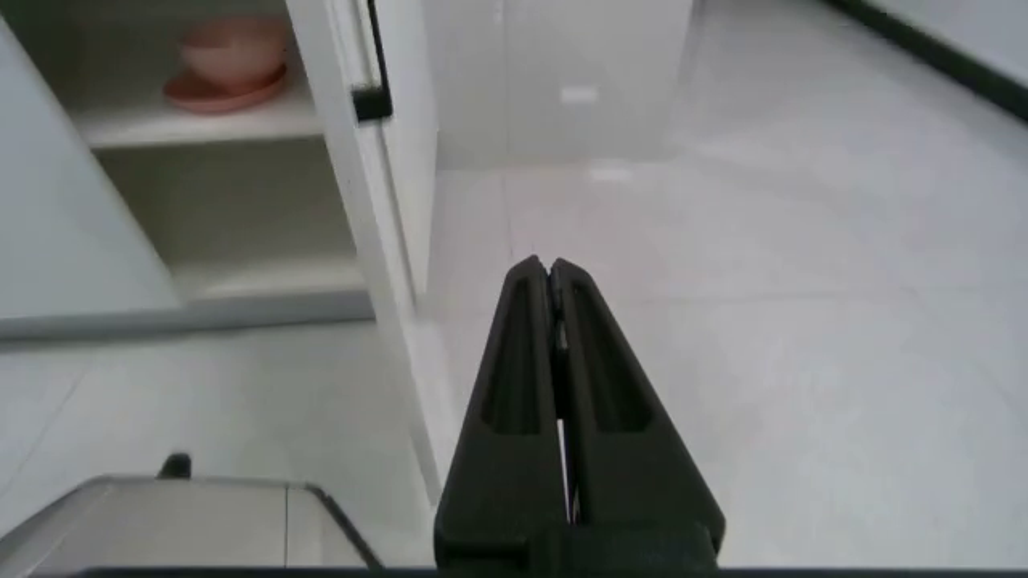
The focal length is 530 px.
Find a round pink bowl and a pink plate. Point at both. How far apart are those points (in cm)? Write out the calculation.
Round pink bowl: pixel (233, 58), depth ~ 70.0 cm
Pink plate: pixel (195, 95), depth ~ 73.7 cm
Difference in the image plane ~ 8.3 cm
Depth difference = 73.7 - 70.0 = 3.7 cm
Total distance = sqrt(difference in the image plane**2 + depth difference**2) = sqrt(8.3**2 + 3.7**2) = 9.1 cm
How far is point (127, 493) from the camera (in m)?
0.523
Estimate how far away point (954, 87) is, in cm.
152.6
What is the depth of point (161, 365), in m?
0.930
